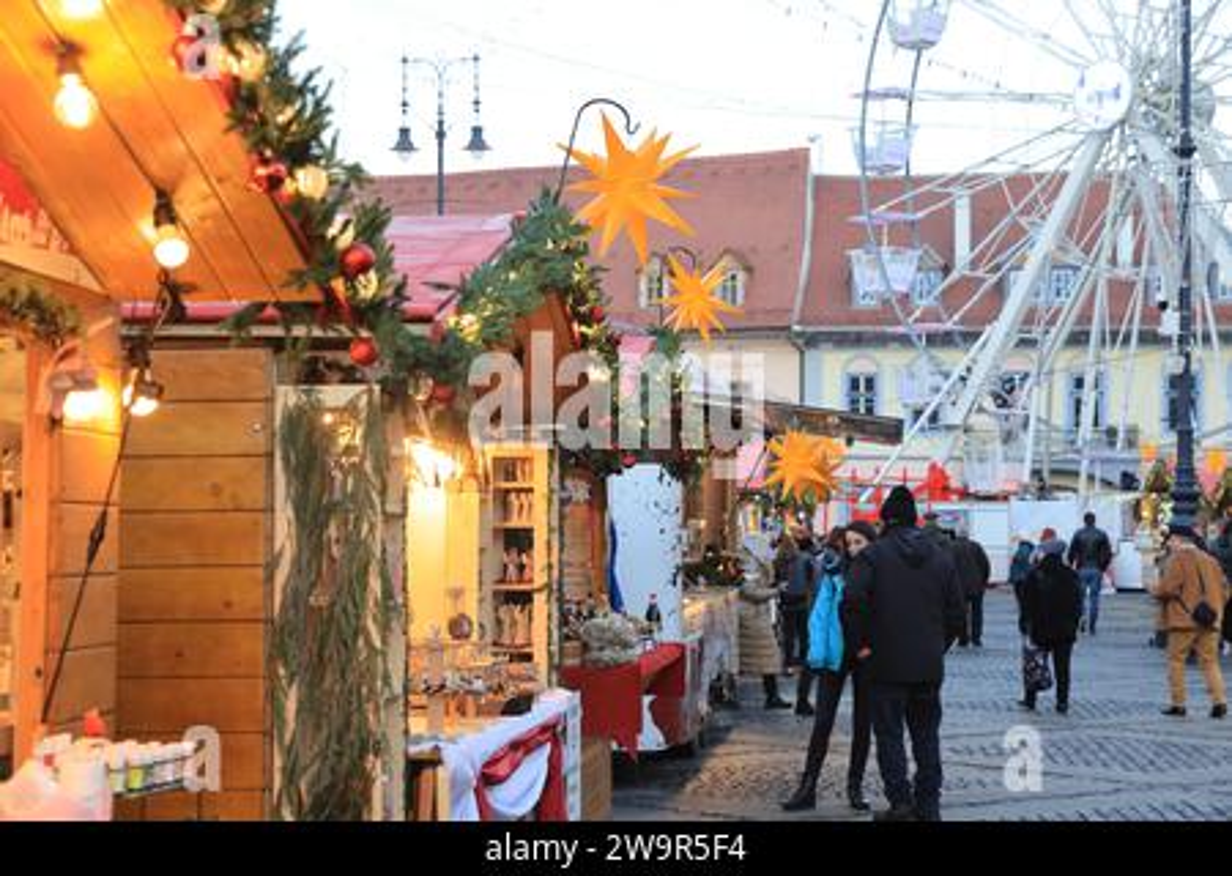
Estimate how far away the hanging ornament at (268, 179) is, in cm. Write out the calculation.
Edges: (252, 177), (289, 177)
Actual size ≈ 10.3 cm
Size in the image = 289 - 252 = 37 px
Focal length ≈ 2220 px
Depth = focal length · actual size / size in the image = 2220 · 10.3 / 37 = 618.0 cm
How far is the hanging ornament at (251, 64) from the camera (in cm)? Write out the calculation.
Edges: (249, 42), (249, 81)
Actual size ≈ 10.5 cm
Size in the image = 81 - 42 = 39 px
Depth = focal length · actual size / size in the image = 2220 · 10.5 / 39 = 597.7 cm
